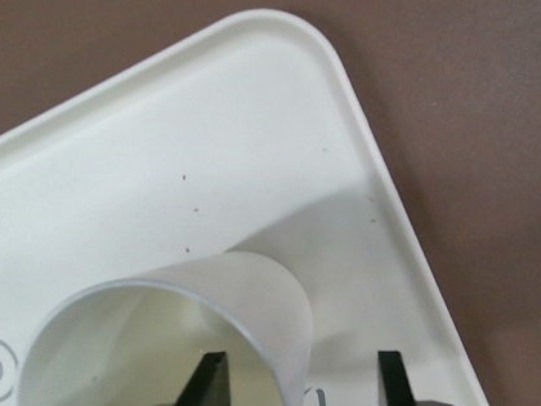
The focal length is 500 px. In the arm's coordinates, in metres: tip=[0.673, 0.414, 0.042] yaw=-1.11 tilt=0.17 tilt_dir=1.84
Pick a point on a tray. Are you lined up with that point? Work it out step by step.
Tray: at (232, 141)
Spot straight below the gripper: (304, 369)
Offset right in the picture ≈ -0.035 m
Offset up in the picture ≈ 0.079 m
Picture right, in the arm's axes = (cos(yaw), sin(yaw)) = (cos(-1.11), sin(-1.11)) = (0.445, -0.896)
Picture up, in the arm's axes = (-sin(yaw), cos(yaw)) = (0.896, 0.445)
Move = offset right × picture right + offset up × picture up = -0.035 × (0.445, -0.896) + 0.079 × (0.896, 0.445) = (0.055, 0.067) m
New position = tip + move = (0.673, 0.414) + (0.055, 0.067) = (0.728, 0.481) m
Distance to move = √(0.055² + 0.067²) = 0.087 m
Lined up (within 0.02 m)? 0.087 ≥ 0.02, so no
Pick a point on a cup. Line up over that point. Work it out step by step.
Cup: at (115, 353)
Spot straight below the gripper: (304, 369)
Offset right in the picture ≈ -0.060 m
Offset up in the picture ≈ 0.008 m
Picture right, in the arm's axes = (cos(yaw), sin(yaw)) = (cos(-1.11), sin(-1.11)) = (0.445, -0.896)
Picture up, in the arm's axes = (-sin(yaw), cos(yaw)) = (0.896, 0.445)
Move = offset right × picture right + offset up × picture up = -0.060 × (0.445, -0.896) + 0.008 × (0.896, 0.445) = (-0.020, 0.057) m
New position = tip + move = (0.673, 0.414) + (-0.020, 0.057) = (0.653, 0.471) m
Distance to move = √((-0.020)² + 0.057²) = 0.060 m
Lined up before the move (within 0.02 m)? 0.060 ≥ 0.02, so no
